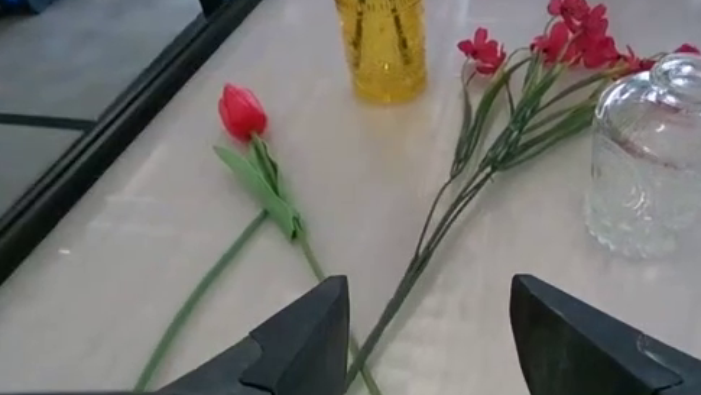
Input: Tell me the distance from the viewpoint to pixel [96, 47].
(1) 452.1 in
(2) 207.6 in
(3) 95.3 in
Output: (3) 95.3 in
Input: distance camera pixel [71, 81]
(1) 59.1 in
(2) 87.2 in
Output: (2) 87.2 in
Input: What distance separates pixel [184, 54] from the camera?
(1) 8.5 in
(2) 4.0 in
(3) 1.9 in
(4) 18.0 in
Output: (4) 18.0 in
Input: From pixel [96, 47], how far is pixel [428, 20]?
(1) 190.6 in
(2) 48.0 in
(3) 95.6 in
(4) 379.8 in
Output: (3) 95.6 in
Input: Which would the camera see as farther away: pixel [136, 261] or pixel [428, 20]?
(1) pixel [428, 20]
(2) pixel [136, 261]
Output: (1) pixel [428, 20]
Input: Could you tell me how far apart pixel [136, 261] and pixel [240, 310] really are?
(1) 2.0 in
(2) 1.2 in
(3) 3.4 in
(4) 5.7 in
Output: (3) 3.4 in
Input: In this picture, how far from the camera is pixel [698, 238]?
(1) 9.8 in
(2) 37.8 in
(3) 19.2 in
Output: (1) 9.8 in
